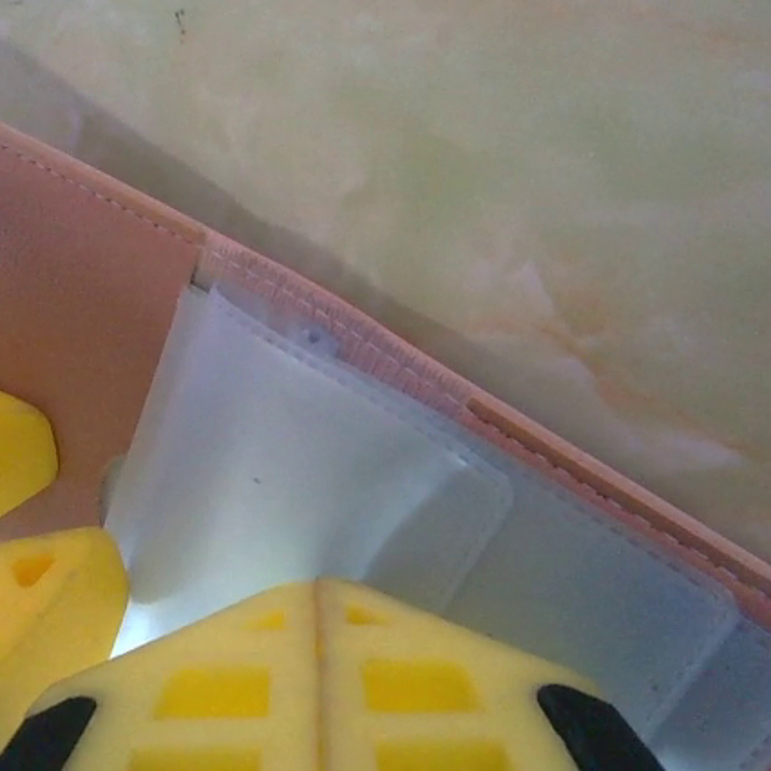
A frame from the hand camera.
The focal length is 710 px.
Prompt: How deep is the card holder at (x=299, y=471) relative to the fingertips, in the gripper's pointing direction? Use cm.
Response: about 1.2 cm

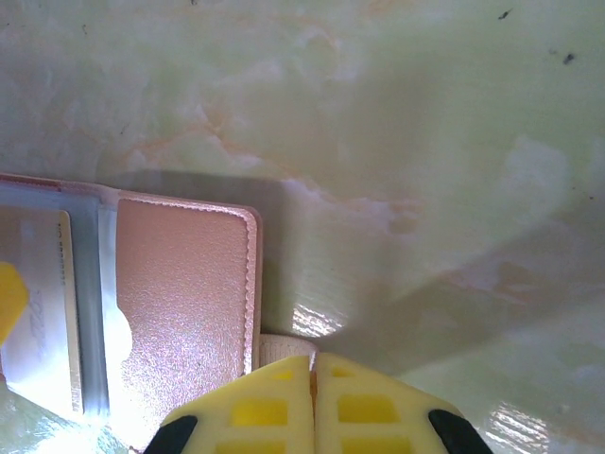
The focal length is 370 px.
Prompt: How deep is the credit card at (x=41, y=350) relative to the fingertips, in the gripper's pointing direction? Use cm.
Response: about 4.1 cm

